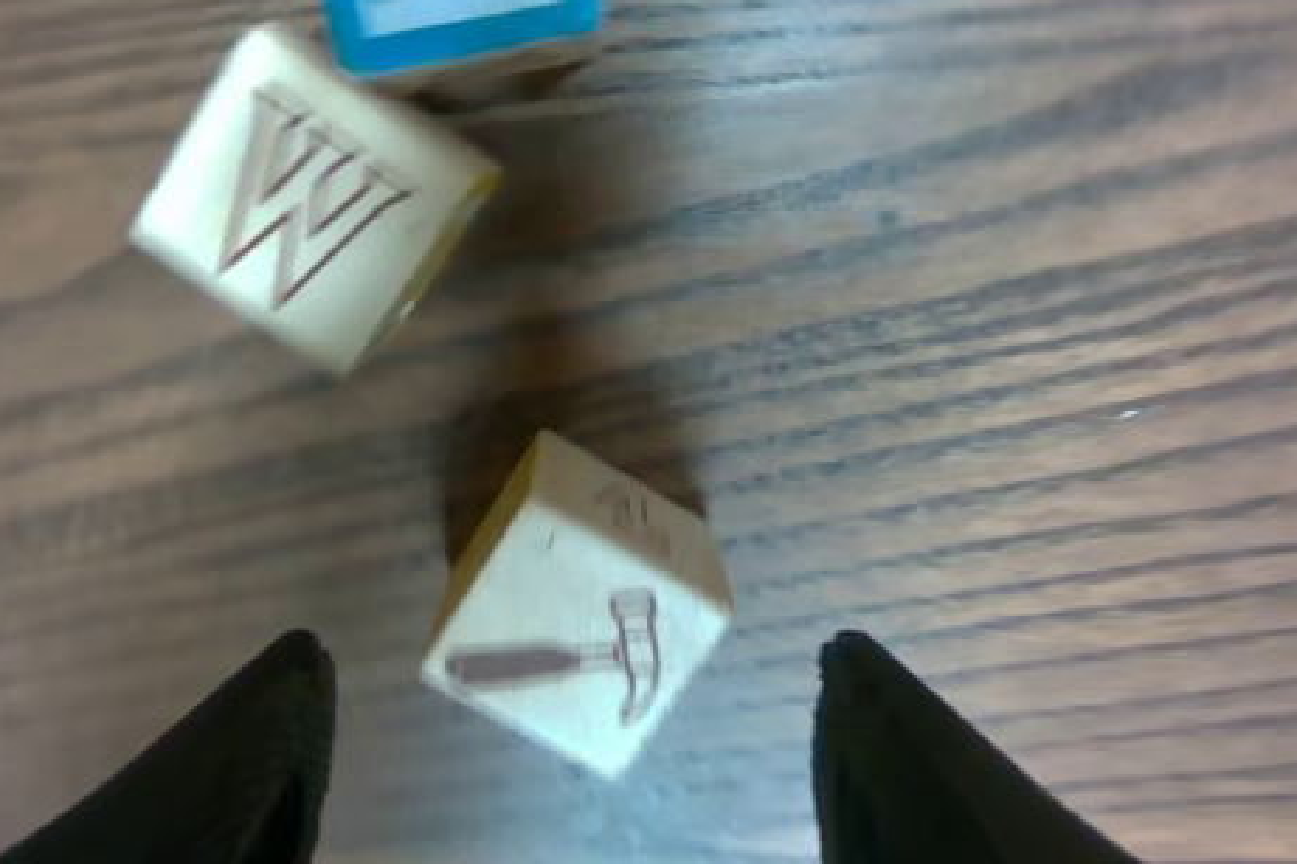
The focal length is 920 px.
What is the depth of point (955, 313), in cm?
13.3
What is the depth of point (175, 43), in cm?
13.0
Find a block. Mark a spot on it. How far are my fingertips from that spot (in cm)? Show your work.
Where the fingertips would meet: pixel (551, 683), depth ≈ 9.5 cm
Block: pixel (322, 189), depth ≈ 10.3 cm
Ahead = object depth − fingertip depth = 10.3 − 9.5 = 0.8 cm
Right of the fingertips ≈ -2.6 cm
Down from the fingertips ≈ -5.3 cm
Distance = √(ahead² + right² + down²) = √(0.8² + (-2.6)² + (-5.3)²) = 6.0 cm
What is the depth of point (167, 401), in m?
0.14
